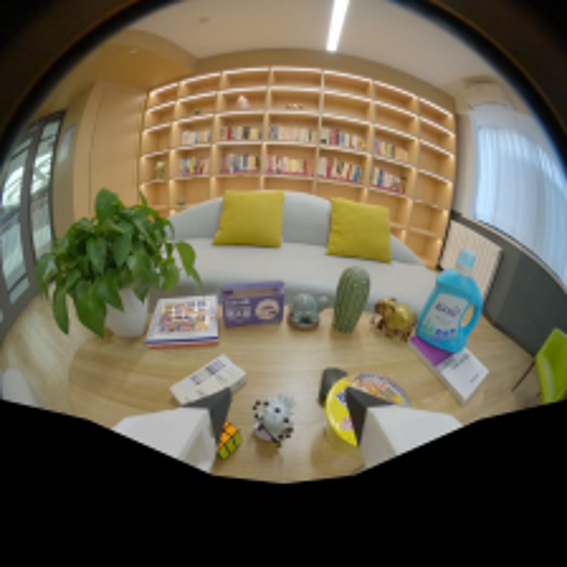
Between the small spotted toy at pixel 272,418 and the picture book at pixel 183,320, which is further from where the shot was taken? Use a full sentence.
Of the picture book at pixel 183,320 and the small spotted toy at pixel 272,418, the camera is farther from the picture book.
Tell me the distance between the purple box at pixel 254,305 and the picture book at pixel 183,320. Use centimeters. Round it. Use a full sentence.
The estimated distance from the picture book at pixel 183,320 to the purple box at pixel 254,305 is 19 centimeters.
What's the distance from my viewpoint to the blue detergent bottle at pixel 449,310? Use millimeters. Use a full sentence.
Relative to the camera, the blue detergent bottle at pixel 449,310 sits at a depth of 438 millimeters.
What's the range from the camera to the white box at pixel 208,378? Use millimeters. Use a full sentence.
The range from the camera to the white box at pixel 208,378 is 381 millimeters.
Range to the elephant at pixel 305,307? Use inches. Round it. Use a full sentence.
The range from the camera to the elephant at pixel 305,307 is 22 inches.
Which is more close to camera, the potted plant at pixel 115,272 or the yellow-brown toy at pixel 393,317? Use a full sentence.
Between the yellow-brown toy at pixel 393,317 and the potted plant at pixel 115,272, the nearer to the camera turns out to be the potted plant.
